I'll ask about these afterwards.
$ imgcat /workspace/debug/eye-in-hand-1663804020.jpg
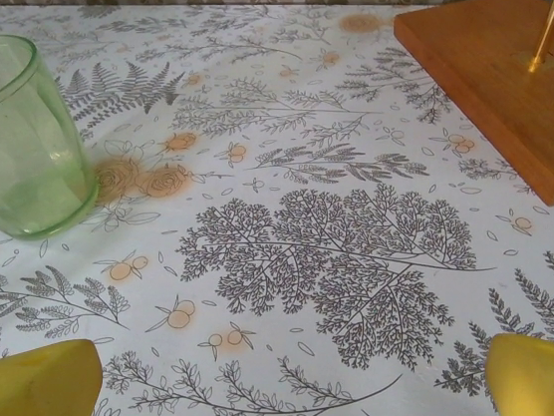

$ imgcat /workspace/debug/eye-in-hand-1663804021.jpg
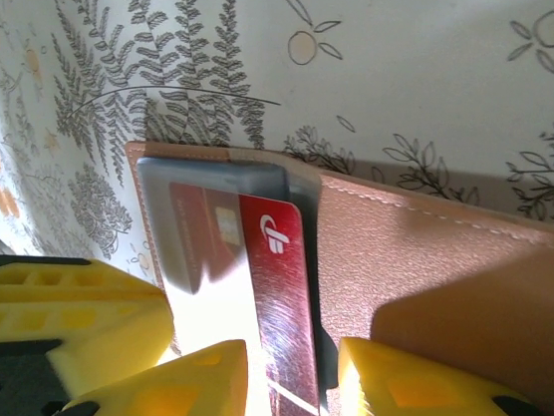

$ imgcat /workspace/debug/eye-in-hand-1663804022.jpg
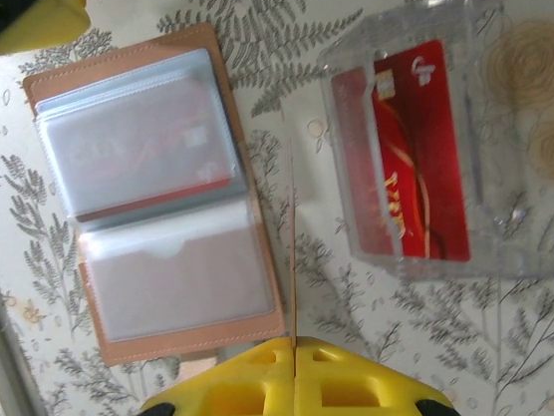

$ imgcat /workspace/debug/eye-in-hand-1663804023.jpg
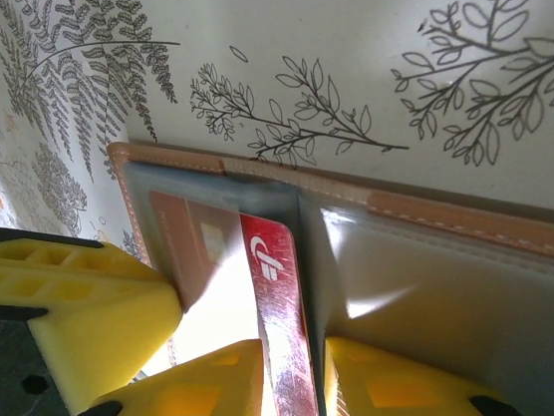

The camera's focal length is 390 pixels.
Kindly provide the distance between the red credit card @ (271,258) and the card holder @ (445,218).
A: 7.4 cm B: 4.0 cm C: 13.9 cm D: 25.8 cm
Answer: B
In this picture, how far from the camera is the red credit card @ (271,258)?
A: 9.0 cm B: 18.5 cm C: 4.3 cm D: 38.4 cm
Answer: A
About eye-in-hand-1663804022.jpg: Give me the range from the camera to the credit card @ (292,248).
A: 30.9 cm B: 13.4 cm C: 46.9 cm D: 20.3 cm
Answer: D
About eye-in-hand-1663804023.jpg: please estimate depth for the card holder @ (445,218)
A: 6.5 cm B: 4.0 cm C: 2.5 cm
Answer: A
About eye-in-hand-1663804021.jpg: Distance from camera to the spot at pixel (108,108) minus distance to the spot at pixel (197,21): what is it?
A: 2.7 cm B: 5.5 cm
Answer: B
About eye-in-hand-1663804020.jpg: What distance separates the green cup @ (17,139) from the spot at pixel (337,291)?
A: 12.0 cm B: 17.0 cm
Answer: B
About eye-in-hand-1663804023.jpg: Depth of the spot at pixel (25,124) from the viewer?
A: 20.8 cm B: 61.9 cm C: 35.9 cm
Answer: A
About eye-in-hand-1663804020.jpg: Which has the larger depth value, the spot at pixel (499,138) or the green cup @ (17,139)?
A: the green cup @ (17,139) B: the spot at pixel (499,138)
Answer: B
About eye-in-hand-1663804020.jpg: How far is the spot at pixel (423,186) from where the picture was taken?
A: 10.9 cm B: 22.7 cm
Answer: B
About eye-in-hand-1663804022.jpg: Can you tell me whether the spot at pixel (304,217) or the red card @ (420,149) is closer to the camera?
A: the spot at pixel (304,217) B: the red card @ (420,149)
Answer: B
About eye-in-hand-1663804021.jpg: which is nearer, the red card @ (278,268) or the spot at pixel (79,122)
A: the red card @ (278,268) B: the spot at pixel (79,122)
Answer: A
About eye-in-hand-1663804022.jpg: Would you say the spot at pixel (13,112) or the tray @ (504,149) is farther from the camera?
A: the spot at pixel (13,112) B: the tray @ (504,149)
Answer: A
